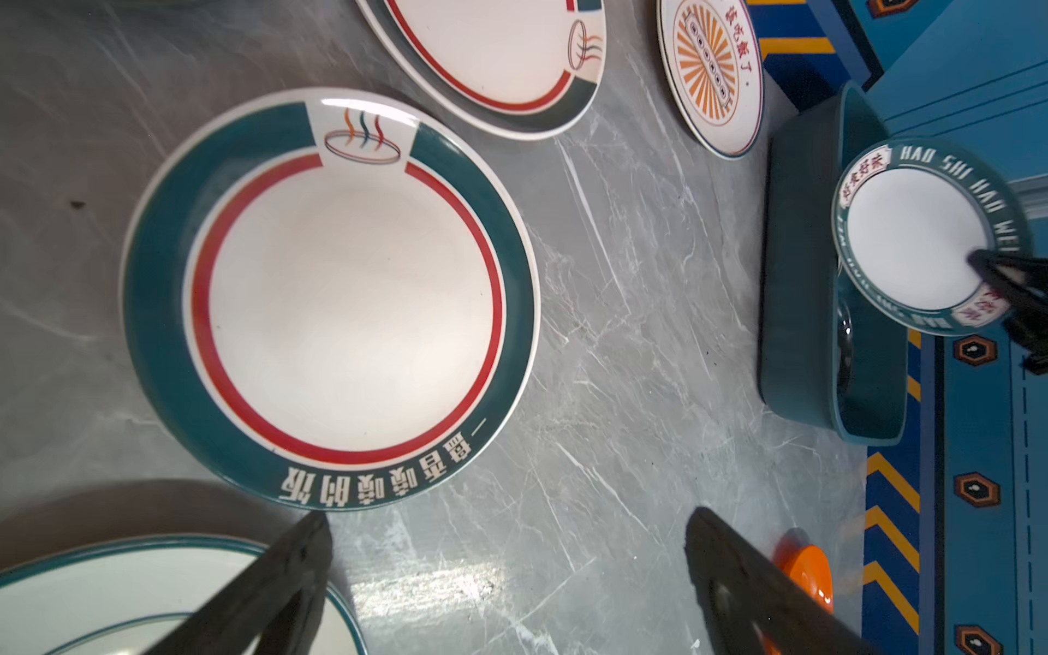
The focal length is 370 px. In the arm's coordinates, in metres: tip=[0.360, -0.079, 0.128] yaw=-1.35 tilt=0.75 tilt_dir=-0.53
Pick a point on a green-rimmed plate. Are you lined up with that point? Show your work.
Green-rimmed plate: pixel (100, 599)
Going straight down, the gripper lands at: (391, 441)
Offset right in the picture ≈ -0.099 m
Offset up in the picture ≈ -0.036 m
Picture right, in the arm's axes = (cos(yaw), sin(yaw)) = (cos(-1.35), sin(-1.35)) = (0.219, -0.976)
Picture up, in the arm's axes = (-sin(yaw), cos(yaw)) = (0.976, 0.219)
Move = offset right × picture right + offset up × picture up = -0.099 × (0.219, -0.976) + (-0.036) × (0.976, 0.219) = (-0.057, 0.089) m
New position = tip + move = (0.360, -0.079) + (-0.057, 0.089) = (0.303, 0.010) m
Distance to move = √((-0.057)² + 0.089²) = 0.106 m
Lined up (within 0.02 m)? 0.106 ≥ 0.02, so no
